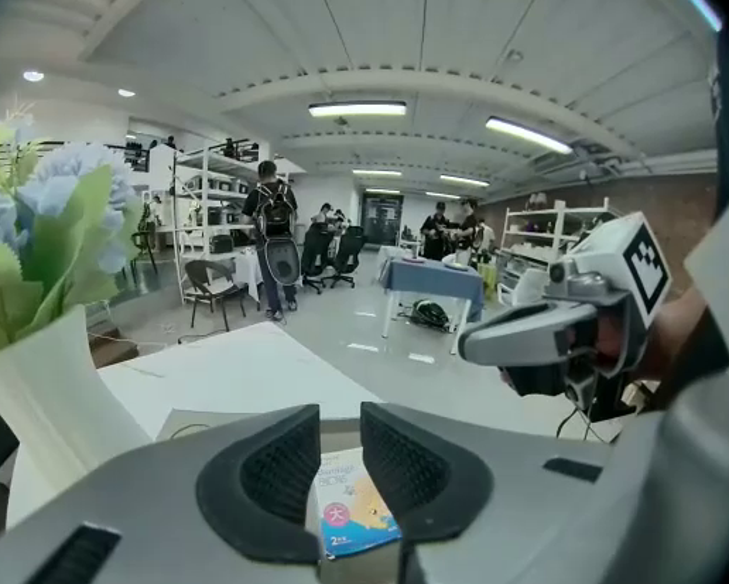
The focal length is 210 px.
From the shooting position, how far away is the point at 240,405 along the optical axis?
0.336 meters

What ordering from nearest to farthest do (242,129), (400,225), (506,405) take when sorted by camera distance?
(506,405), (242,129), (400,225)

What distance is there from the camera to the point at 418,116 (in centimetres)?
281.8

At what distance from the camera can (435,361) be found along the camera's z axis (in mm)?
1863

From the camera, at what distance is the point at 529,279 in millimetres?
2294

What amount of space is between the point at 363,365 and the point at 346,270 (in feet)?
6.971

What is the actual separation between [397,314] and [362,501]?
2605 millimetres

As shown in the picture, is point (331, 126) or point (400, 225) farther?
point (400, 225)

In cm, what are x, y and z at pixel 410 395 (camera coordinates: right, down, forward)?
(34.0, 73.2, 141.9)

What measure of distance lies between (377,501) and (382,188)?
19.079 ft

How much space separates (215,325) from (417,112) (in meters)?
3.976

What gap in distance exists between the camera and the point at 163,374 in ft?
1.140

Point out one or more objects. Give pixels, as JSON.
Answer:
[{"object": "package", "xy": [356, 508]}]

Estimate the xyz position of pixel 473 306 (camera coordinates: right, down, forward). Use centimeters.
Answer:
(97.7, 11.7, 181.4)

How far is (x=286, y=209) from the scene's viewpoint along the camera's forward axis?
183.0 centimetres

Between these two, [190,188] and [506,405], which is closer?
[506,405]

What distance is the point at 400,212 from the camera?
17.317 ft

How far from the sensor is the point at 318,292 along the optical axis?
323.8 cm
